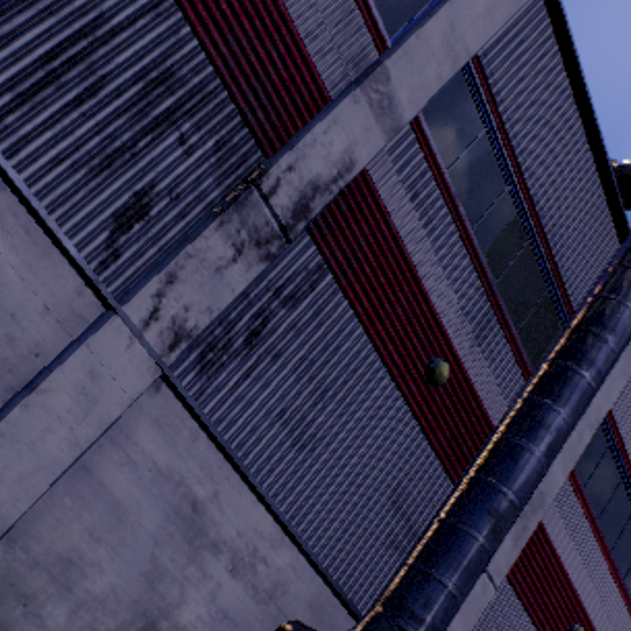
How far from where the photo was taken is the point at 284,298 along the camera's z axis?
9275 millimetres

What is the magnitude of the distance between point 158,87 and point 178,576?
237 inches

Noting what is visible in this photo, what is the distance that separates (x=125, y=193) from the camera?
770cm

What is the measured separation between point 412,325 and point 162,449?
4.84 metres

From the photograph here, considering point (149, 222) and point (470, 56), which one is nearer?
point (149, 222)

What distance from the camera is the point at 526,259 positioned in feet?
43.8

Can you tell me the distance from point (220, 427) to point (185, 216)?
2.72 meters

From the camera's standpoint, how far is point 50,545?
699 cm

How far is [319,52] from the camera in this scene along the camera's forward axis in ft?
31.8

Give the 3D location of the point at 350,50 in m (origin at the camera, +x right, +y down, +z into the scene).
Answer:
(0.42, -3.65, 10.07)

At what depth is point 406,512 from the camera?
36.2 ft

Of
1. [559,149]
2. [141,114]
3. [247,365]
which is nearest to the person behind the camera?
[141,114]

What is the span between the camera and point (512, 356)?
12914mm

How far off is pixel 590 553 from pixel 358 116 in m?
11.2

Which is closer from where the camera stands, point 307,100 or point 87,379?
point 87,379

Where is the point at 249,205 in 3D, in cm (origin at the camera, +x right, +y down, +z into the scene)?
(-88, -134, 862)

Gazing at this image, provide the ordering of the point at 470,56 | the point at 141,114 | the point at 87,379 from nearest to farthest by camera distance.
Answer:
1. the point at 87,379
2. the point at 141,114
3. the point at 470,56

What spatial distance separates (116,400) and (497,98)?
28.3 ft

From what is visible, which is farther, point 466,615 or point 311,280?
point 466,615

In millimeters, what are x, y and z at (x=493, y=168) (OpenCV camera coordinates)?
(3033, -2475, 12577)

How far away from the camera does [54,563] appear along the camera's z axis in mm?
7015

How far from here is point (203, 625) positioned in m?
8.35

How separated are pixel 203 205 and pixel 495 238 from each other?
20.5ft
